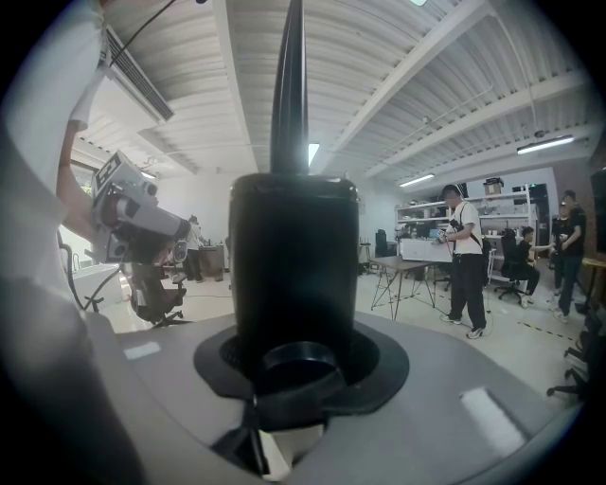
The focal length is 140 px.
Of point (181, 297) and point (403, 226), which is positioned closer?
point (181, 297)

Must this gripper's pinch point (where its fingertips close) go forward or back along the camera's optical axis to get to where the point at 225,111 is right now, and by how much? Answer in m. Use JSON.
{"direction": "forward", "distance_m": 1.463}

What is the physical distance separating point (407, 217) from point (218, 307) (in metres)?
5.45

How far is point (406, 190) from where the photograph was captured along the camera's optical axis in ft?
13.78

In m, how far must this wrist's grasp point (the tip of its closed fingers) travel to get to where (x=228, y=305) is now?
2.32

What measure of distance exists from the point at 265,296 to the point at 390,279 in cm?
339.3

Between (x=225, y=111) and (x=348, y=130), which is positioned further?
(x=348, y=130)

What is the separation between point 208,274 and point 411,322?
4.07 metres

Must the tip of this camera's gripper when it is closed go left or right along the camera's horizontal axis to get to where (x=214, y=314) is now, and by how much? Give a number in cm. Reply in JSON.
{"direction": "left", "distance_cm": 119.0}

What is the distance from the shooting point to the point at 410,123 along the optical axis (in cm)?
165.8

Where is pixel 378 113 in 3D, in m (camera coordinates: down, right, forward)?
(-1.827, 1.134, 1.613)

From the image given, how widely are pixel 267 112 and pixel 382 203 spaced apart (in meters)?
3.90

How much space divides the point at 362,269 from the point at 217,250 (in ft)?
11.85

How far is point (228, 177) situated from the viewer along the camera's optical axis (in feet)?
11.60

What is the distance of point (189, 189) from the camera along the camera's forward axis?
3332mm

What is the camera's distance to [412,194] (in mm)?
4328

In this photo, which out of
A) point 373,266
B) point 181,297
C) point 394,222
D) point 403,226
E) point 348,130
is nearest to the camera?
point 181,297

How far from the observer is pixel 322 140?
248.1 centimetres

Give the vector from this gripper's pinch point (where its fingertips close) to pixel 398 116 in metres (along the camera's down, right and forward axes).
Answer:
(-1.885, 1.490, 1.489)

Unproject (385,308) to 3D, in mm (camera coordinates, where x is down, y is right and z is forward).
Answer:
(1039, 1168, 1718)

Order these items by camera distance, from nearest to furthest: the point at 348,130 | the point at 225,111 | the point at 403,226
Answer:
the point at 225,111 < the point at 348,130 < the point at 403,226

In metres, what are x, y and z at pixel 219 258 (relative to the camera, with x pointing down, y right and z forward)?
(0.578, -2.054, 3.196)

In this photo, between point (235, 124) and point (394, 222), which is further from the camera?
point (394, 222)

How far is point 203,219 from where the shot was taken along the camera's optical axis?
3.41 meters

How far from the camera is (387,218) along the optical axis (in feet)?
13.53

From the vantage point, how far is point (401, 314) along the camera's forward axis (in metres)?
1.51

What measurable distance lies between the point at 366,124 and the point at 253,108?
1.81 m
